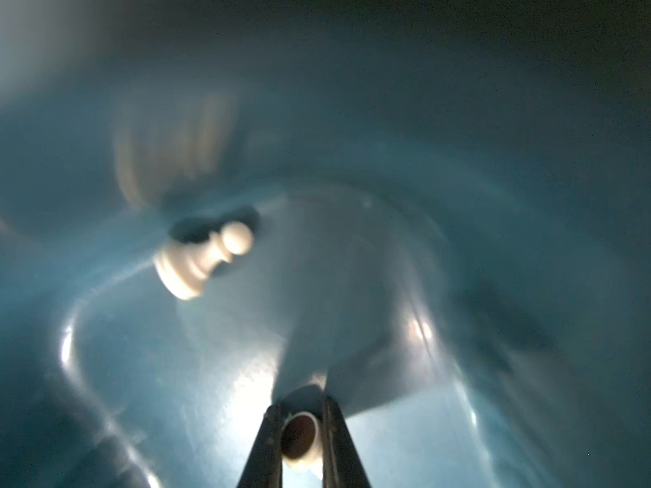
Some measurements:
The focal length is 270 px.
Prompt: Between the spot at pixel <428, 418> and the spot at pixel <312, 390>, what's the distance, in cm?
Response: 4.0 cm.

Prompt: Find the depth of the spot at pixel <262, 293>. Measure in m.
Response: 0.087 m.

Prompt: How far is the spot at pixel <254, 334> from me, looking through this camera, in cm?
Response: 9.0 cm.

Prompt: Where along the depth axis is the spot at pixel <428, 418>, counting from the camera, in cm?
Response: 9.3 cm.

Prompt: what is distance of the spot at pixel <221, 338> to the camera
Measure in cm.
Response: 9.1 cm.

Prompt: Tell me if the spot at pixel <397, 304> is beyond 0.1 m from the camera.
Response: No.

